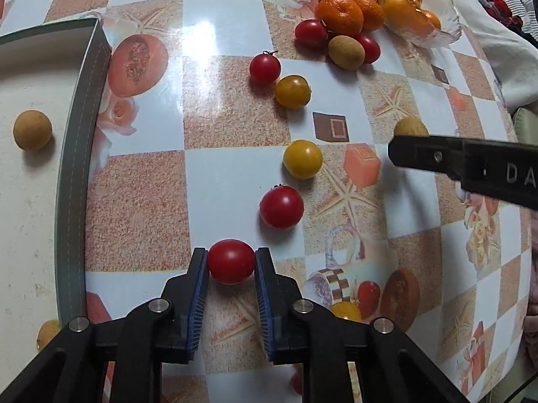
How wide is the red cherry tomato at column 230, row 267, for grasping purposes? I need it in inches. 0.8
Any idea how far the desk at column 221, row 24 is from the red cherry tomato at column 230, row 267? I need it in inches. 6.3
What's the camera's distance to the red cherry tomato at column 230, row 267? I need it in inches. 4.3
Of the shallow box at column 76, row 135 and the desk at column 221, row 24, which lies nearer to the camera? shallow box
